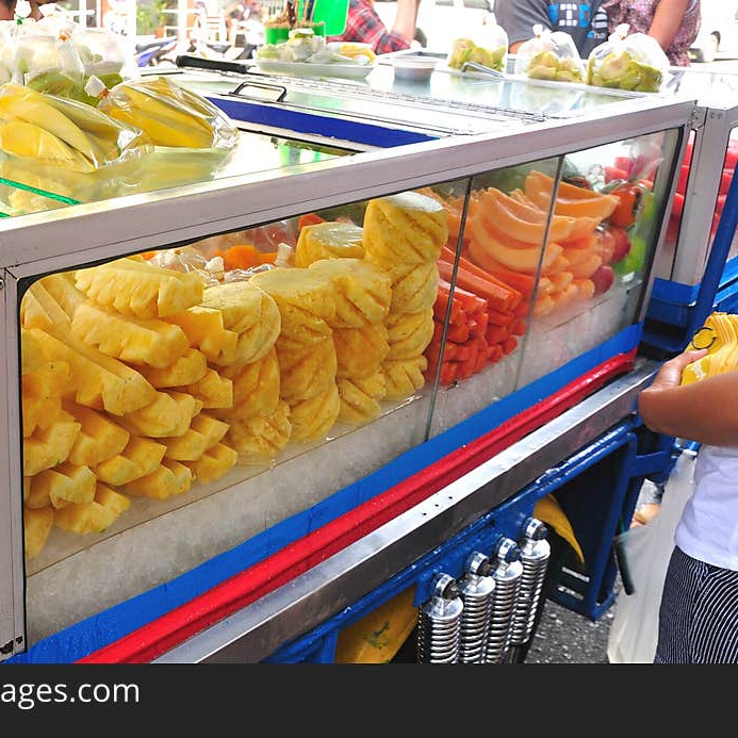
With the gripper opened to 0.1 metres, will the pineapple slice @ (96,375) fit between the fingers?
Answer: Yep.
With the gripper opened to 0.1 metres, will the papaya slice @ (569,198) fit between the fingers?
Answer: Yep.
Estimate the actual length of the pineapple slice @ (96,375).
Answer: Somewhere around 0.16 metres.
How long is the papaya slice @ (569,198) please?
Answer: Looks like 0.17 metres.
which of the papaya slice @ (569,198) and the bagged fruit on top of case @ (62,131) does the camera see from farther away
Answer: That would be the papaya slice.
